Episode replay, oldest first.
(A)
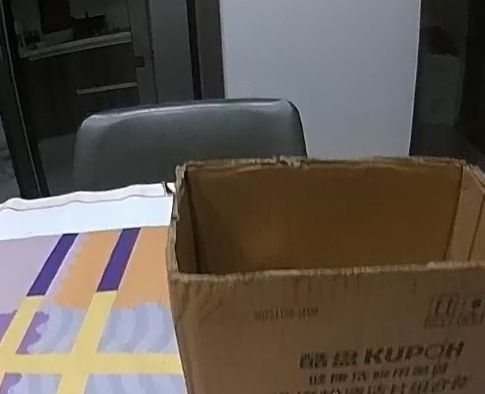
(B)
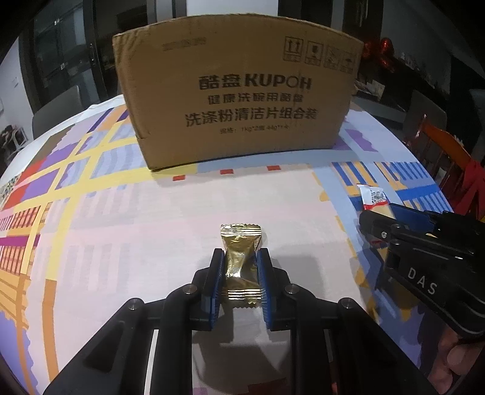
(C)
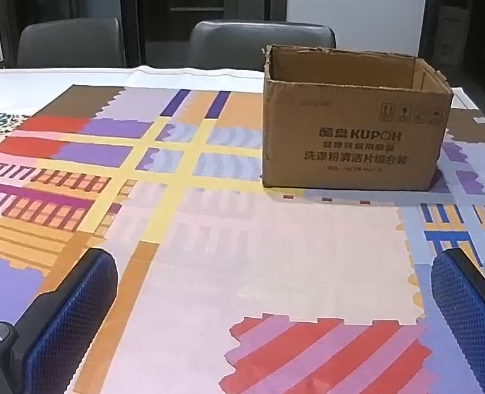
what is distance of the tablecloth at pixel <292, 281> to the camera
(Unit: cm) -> Roughly 38.3 cm
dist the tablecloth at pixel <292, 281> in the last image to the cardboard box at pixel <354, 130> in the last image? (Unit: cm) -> Roughly 19.4 cm
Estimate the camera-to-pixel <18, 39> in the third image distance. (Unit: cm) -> Roughly 179.8 cm
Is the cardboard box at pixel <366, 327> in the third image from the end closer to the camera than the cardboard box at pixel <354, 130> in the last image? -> Yes
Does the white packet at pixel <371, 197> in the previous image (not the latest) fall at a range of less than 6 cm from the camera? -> No
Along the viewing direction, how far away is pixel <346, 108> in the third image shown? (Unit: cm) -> Roughly 42.6 cm
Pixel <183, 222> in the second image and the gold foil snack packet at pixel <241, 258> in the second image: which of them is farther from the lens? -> Pixel <183, 222> in the second image
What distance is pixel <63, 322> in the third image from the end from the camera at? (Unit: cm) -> Roughly 42.0 cm
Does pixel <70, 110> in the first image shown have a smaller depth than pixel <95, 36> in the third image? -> No
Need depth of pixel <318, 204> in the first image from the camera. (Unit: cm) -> Roughly 36.1 cm
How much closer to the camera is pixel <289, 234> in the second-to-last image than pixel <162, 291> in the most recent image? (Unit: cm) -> 23.0 cm
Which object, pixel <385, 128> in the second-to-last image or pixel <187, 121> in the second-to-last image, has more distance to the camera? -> Pixel <385, 128> in the second-to-last image
